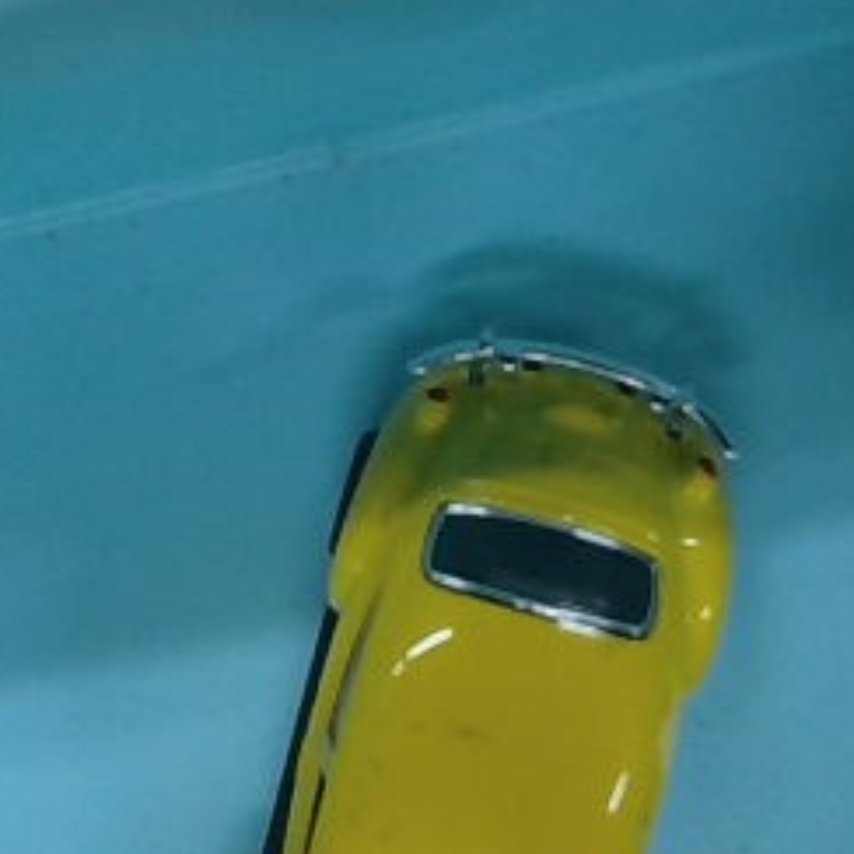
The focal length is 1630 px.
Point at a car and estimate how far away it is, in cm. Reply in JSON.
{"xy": [533, 519], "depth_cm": 18.2}
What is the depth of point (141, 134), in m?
0.175
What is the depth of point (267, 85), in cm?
16.2
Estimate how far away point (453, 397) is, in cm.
19.2
